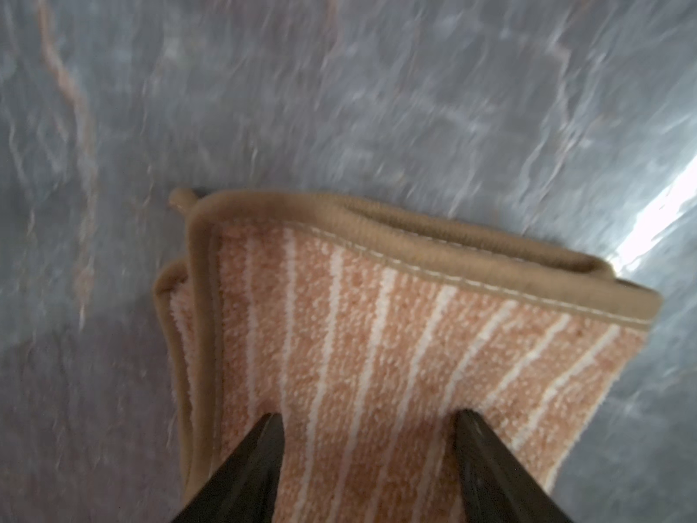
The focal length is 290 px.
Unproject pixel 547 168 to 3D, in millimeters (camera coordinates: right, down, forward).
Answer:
(55, -24, 77)

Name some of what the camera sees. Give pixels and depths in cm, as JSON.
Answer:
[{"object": "striped dishcloth", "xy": [406, 361], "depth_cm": 9.0}]

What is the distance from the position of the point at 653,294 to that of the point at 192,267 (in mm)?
137

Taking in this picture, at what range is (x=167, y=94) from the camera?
0.106 metres

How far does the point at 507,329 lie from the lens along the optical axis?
0.079 meters

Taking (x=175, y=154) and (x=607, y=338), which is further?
(x=175, y=154)

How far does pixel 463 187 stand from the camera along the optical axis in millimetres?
84

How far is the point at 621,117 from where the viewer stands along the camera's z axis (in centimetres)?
7.0

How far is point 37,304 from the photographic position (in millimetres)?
152

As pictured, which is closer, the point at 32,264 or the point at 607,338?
the point at 607,338

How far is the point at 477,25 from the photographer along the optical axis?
75 mm

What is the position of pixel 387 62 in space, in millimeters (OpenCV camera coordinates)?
(12, -54, 83)

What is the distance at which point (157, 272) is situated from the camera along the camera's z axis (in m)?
0.126

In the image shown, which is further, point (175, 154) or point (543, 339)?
point (175, 154)

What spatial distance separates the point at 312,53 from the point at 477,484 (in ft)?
0.402

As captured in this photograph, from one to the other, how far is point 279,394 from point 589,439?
0.104m

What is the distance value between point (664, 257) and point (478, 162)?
5.5 cm

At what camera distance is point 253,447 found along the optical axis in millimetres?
78
